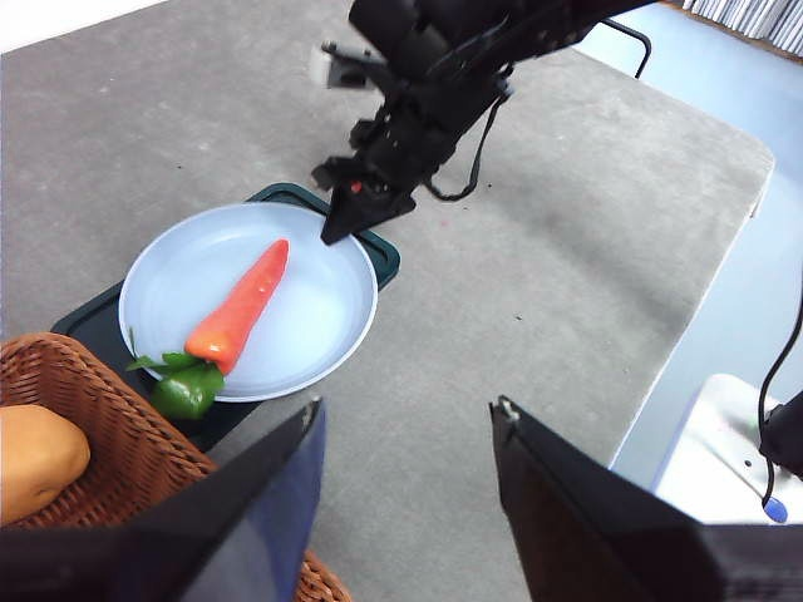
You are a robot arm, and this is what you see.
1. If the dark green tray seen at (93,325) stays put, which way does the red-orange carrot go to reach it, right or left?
left
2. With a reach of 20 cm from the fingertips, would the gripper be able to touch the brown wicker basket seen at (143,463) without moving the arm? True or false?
false
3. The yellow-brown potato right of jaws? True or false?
false
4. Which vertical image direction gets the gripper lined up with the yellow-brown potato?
down
